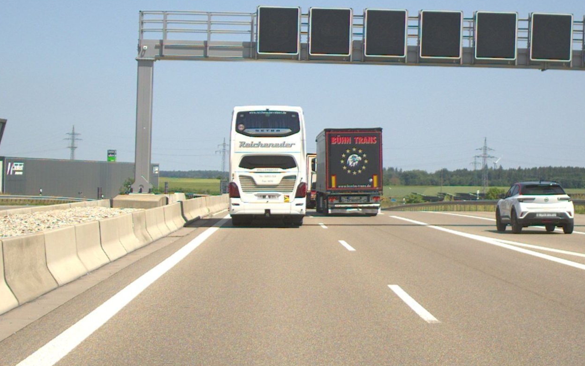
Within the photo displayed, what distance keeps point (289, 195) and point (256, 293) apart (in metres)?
30.1

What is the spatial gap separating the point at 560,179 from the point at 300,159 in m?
8.96

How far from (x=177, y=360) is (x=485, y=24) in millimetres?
42232

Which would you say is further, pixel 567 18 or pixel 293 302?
pixel 567 18

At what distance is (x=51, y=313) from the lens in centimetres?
1811

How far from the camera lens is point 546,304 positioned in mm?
19274

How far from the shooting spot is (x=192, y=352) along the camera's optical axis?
45.7ft

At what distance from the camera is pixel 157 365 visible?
12953 mm

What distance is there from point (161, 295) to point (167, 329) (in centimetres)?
454

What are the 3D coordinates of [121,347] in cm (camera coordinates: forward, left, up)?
(1432, 154, -147)

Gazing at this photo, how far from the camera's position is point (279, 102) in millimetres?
51163

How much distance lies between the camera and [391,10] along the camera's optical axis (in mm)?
53762

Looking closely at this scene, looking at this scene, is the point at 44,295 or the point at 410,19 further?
the point at 410,19

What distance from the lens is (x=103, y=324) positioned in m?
16.6

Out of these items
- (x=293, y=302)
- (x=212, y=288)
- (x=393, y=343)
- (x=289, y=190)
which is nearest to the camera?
(x=393, y=343)

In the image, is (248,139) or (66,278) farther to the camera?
(248,139)

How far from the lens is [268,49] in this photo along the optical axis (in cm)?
5394

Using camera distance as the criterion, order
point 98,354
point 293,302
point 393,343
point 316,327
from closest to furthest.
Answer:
point 98,354
point 393,343
point 316,327
point 293,302

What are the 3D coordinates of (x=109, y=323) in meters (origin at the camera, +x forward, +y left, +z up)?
(16.65, 1.90, -1.46)

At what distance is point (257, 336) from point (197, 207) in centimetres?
4117

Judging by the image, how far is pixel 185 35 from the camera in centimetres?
5436

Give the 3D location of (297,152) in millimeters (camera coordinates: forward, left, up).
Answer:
(51137, -163, 968)

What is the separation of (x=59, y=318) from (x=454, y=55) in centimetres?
3802
